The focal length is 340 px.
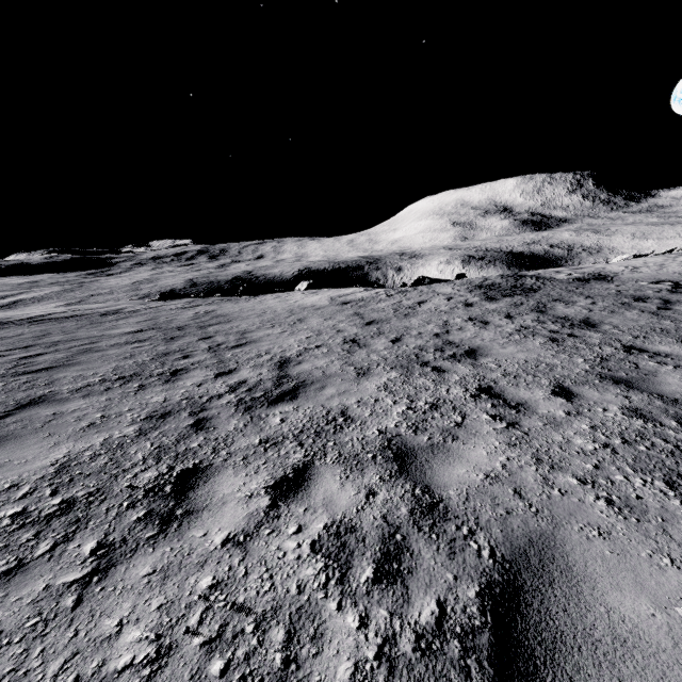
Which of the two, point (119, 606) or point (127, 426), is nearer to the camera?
point (119, 606)

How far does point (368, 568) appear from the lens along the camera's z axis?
223cm

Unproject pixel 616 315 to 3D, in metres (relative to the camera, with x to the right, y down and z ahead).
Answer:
(7.59, -0.69, 9.39)

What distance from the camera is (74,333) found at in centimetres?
1226

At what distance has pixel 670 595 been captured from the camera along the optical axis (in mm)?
1963

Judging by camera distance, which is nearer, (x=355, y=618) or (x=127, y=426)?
(x=355, y=618)

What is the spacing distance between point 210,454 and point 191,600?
1.82 meters

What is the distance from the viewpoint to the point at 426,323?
10359mm

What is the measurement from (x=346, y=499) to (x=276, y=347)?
5978 millimetres

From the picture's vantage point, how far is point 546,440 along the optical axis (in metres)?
3.68

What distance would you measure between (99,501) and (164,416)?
72.3 inches

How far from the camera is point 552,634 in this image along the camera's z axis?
179cm

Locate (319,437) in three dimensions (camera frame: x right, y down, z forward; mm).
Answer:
(-258, 1140, 4031)

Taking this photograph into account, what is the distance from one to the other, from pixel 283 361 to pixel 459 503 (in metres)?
5.10

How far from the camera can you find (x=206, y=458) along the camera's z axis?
369 cm

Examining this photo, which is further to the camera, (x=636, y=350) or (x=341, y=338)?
(x=341, y=338)

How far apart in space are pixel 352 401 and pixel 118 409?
3472mm

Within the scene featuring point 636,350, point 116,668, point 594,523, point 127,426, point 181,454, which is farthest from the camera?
point 636,350

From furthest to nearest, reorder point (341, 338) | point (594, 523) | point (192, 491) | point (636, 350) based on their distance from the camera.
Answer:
point (341, 338)
point (636, 350)
point (192, 491)
point (594, 523)

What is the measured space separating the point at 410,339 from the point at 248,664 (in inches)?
292

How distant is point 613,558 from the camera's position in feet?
7.27

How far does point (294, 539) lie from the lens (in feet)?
8.22

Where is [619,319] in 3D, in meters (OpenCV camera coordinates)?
(7.39, -0.58, 9.04)
